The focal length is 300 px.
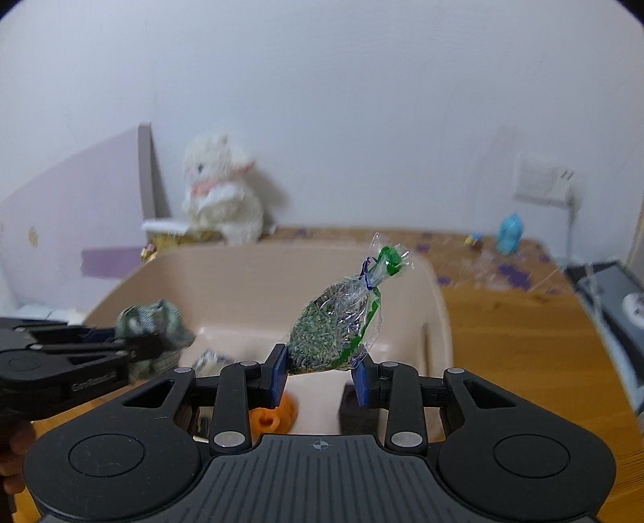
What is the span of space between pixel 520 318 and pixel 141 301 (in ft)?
1.561

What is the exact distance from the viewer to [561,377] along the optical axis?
0.819 feet

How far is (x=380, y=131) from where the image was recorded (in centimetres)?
49.7

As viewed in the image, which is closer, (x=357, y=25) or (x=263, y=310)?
(x=263, y=310)

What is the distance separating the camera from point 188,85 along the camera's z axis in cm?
50.3

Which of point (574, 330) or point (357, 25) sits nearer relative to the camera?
point (574, 330)

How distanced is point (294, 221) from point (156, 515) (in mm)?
635

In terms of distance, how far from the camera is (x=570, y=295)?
361 millimetres

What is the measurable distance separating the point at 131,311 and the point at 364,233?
0.473 m

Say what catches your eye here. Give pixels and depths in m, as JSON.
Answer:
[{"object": "bag", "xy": [334, 334], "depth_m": 0.119}, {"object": "bench", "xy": [523, 334], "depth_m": 0.316}]

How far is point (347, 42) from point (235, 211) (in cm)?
38.1

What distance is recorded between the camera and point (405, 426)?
6.2 cm

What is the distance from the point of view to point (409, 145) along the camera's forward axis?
1.635 ft

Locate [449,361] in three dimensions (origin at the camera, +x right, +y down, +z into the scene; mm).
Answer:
(72, 45, 153)

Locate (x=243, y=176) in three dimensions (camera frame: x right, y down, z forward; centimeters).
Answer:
(-16.7, -22.6, 60.6)

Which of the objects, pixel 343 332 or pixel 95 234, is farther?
pixel 95 234

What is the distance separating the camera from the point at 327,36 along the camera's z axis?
1.342ft

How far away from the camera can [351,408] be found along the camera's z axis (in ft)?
0.717
